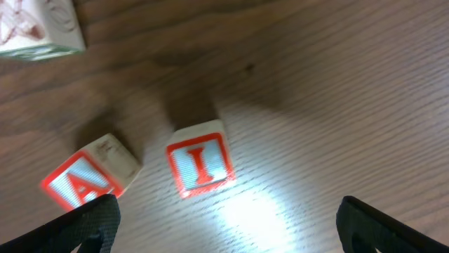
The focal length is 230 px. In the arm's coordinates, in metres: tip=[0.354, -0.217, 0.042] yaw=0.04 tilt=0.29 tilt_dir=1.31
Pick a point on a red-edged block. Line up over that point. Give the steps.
Red-edged block: pixel (198, 157)
Going straight down, the gripper lands at: (220, 186)
Gap right in the image ≈ -0.011 m
Gap up in the image ≈ 0.015 m
Image right, in the arm's axes = (cos(yaw), sin(yaw)) = (cos(0.04), sin(0.04)) = (0.999, 0.040)
Image up, in the arm's axes = (-sin(yaw), cos(yaw)) = (-0.040, 0.999)
Move = gap right * image right + gap up * image up = -0.011 * (0.999, 0.040) + 0.015 * (-0.040, 0.999) = (-0.012, 0.015) m
New position = tip + move = (0.354, -0.217) + (-0.012, 0.015) = (0.342, -0.202) m
Length of the move = sqrt((-0.012)^2 + 0.015^2) = 0.019 m
Lined up to begin with (within 0.02 m)? 0.019 < 0.02, so yes
